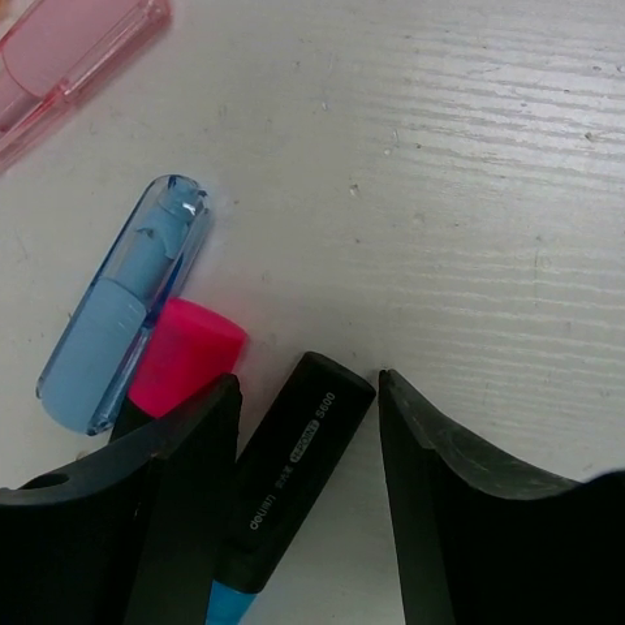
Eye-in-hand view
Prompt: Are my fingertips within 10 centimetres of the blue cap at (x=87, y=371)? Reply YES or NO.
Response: YES.

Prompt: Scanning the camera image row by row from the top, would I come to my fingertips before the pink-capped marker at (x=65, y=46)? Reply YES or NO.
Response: NO.

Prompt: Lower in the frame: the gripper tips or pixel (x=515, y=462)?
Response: Pixel (x=515, y=462).

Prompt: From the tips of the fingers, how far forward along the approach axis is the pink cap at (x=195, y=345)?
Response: 8 millimetres.

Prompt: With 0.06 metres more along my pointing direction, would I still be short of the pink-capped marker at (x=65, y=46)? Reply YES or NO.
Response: YES.

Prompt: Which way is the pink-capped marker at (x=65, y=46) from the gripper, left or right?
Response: Left.

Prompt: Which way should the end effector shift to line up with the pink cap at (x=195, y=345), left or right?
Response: Left.

